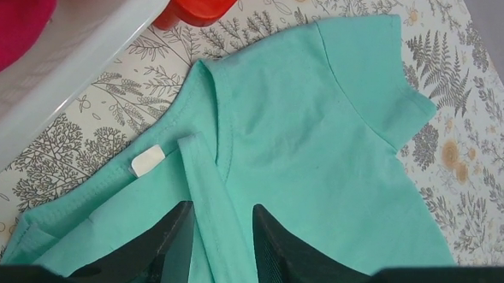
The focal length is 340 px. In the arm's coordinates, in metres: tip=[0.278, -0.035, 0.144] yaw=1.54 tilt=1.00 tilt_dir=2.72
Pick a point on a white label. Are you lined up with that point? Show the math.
White label: at (147, 161)
Where the gripper would land, going straight down: (140, 195)
Offset right in the image ≈ 0.004 m
Offset up in the image ≈ 0.025 m
Image right, in the arm's axes = (cos(yaw), sin(yaw)) = (cos(1.54), sin(1.54)) = (0.031, 1.000)
Image up, in the arm's axes = (-sin(yaw), cos(yaw)) = (-1.000, 0.031)
Move = offset right × image right + offset up × image up = 0.004 × (0.031, 1.000) + 0.025 × (-1.000, 0.031) = (-0.025, 0.005) m
Goal = tip + move = (0.278, -0.035) + (-0.025, 0.005) = (0.253, -0.030) m
Distance to move = √((-0.025)² + 0.005²) = 0.025 m
Lined up (within 0.02 m)? 0.025 ≥ 0.02, so no
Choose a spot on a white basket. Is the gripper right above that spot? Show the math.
White basket: at (113, 0)
Where the gripper would land, going straight down: (140, 195)
Offset right in the image ≈ -0.040 m
Offset up in the image ≈ 0.100 m
Image right, in the arm's axes = (cos(yaw), sin(yaw)) = (cos(1.54), sin(1.54)) = (0.031, 1.000)
Image up, in the arm's axes = (-sin(yaw), cos(yaw)) = (-1.000, 0.031)
Move = offset right × image right + offset up × image up = -0.040 × (0.031, 1.000) + 0.100 × (-1.000, 0.031) = (-0.101, -0.037) m
Goal = tip + move = (0.278, -0.035) + (-0.101, -0.037) = (0.177, -0.072) m
Distance to move = √((-0.101)² + (-0.037)²) = 0.108 m
Lined up (within 0.02 m)? 0.108 ≥ 0.02, so no
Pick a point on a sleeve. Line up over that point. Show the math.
Sleeve: at (362, 45)
Where the gripper would land, going straight down: (140, 195)
Offset right in the image ≈ 0.241 m
Offset up in the image ≈ 0.159 m
Image right, in the arm's axes = (cos(yaw), sin(yaw)) = (cos(1.54), sin(1.54)) = (0.031, 1.000)
Image up, in the arm's axes = (-sin(yaw), cos(yaw)) = (-1.000, 0.031)
Move = offset right × image right + offset up × image up = 0.241 × (0.031, 1.000) + 0.159 × (-1.000, 0.031) = (-0.152, 0.246) m
Goal = tip + move = (0.278, -0.035) + (-0.152, 0.246) = (0.126, 0.211) m
Distance to move = √((-0.152)² + 0.246²) = 0.289 m
Already lined up (within 0.02 m)? 0.289 ≥ 0.02, so no
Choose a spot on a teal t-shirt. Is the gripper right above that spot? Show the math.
Teal t-shirt: at (293, 125)
Where the gripper would land, going straight down: (140, 195)
Offset right in the image ≈ 0.150 m
Offset up in the image ≈ 0.065 m
Image right, in the arm's axes = (cos(yaw), sin(yaw)) = (cos(1.54), sin(1.54)) = (0.031, 1.000)
Image up, in the arm's axes = (-sin(yaw), cos(yaw)) = (-1.000, 0.031)
Move = offset right × image right + offset up × image up = 0.150 × (0.031, 1.000) + 0.065 × (-1.000, 0.031) = (-0.060, 0.152) m
Goal = tip + move = (0.278, -0.035) + (-0.060, 0.152) = (0.218, 0.117) m
Distance to move = √((-0.060)² + 0.152²) = 0.163 m
Lined up (within 0.02 m)? 0.163 ≥ 0.02, so no
